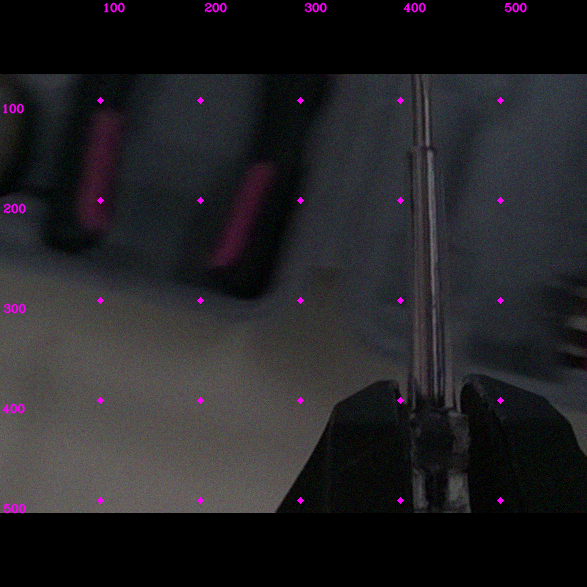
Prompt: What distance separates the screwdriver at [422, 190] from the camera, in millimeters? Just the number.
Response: 107

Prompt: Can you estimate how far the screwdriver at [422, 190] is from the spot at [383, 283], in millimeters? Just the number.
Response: 63

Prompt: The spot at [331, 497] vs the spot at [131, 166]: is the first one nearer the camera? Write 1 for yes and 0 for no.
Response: 1

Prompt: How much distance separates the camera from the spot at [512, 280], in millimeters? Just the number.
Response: 177

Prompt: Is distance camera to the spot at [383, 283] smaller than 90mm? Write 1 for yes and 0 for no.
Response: 0

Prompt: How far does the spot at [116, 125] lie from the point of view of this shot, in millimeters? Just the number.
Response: 170

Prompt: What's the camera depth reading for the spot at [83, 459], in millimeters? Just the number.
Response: 178

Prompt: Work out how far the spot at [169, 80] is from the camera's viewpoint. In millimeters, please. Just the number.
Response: 175

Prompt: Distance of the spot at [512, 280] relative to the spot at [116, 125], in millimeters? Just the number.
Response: 104

